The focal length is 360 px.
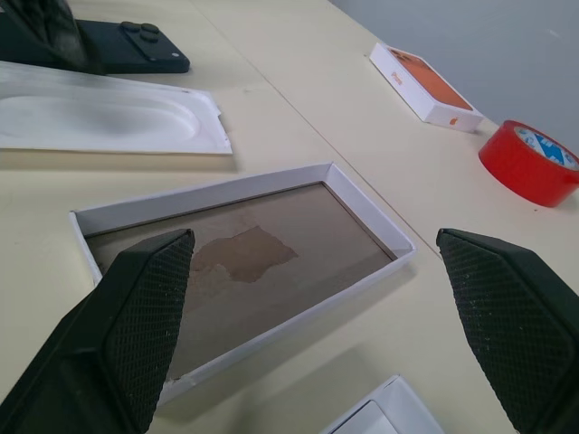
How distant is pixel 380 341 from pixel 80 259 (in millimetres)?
171

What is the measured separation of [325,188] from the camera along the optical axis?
0.29 m

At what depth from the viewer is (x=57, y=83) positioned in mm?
249

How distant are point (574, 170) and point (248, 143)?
1.227ft

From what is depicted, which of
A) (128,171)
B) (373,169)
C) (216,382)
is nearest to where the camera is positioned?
(216,382)

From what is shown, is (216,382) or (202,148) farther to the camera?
(202,148)

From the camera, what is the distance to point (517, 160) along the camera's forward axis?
0.42 m

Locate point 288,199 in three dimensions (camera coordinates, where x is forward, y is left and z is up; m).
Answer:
(0.269, -0.003, 0.013)

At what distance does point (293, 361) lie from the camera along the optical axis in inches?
7.19

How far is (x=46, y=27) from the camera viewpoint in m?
0.23

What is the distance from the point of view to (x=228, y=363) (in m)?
0.16

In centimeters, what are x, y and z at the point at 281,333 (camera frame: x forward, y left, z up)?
(18.3, 0.1, -6.0)

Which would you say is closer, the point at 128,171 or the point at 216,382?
the point at 216,382

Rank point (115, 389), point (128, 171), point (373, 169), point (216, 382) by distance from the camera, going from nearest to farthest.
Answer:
point (115, 389) < point (216, 382) < point (128, 171) < point (373, 169)

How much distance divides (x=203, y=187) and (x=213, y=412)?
12.3 centimetres

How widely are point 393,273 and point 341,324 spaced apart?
6.8 centimetres

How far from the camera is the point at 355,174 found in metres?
0.33

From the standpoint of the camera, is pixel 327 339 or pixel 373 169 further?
pixel 373 169

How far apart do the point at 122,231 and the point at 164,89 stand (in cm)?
15.5

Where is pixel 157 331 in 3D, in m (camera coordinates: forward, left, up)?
(0.075, 0.027, -0.024)

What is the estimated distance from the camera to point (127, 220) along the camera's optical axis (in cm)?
19.4

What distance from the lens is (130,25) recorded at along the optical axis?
1.124 feet

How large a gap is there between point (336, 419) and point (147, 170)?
0.618 feet
